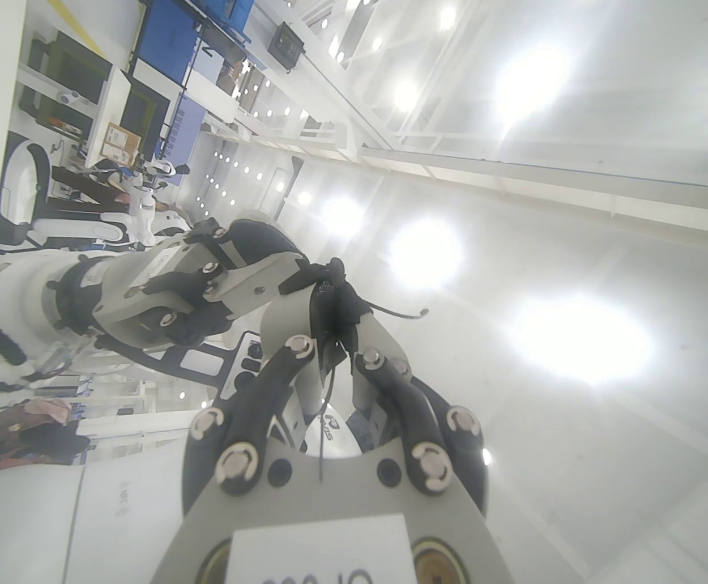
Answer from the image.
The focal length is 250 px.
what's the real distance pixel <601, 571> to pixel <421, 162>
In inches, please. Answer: 166 in
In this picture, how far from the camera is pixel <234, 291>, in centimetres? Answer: 13 cm
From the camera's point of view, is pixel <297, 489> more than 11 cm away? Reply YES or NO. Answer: NO
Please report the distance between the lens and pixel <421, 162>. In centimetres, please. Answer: 350 cm
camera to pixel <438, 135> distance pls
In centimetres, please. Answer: 355 cm
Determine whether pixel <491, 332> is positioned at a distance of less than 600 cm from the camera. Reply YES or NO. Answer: YES
